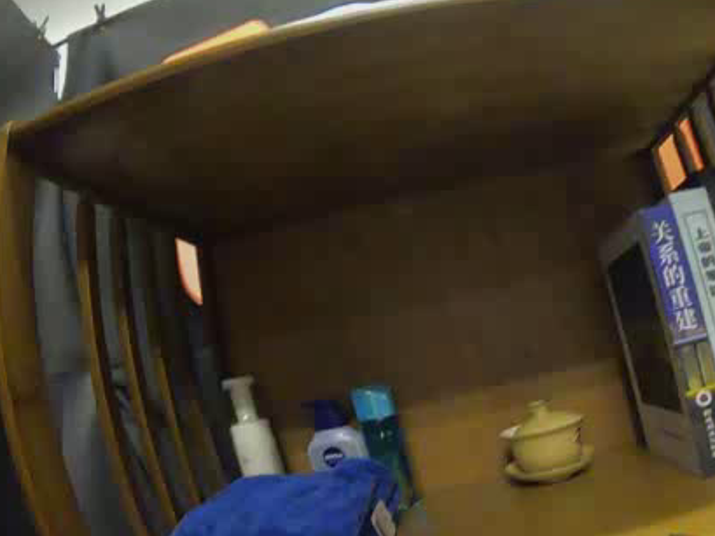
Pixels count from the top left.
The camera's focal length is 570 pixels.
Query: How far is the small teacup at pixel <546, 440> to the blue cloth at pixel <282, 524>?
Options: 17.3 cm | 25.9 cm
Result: 25.9 cm
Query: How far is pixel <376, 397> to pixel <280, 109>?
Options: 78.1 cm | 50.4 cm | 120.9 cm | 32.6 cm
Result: 32.6 cm
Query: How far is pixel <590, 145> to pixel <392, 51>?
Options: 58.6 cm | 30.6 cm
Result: 30.6 cm
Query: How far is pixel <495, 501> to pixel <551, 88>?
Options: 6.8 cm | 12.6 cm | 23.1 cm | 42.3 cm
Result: 42.3 cm
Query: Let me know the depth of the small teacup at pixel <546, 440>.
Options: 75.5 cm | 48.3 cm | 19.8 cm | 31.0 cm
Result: 48.3 cm
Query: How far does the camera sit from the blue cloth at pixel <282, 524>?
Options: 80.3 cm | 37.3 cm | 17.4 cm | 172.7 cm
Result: 37.3 cm
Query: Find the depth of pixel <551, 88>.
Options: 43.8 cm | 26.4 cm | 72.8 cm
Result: 43.8 cm
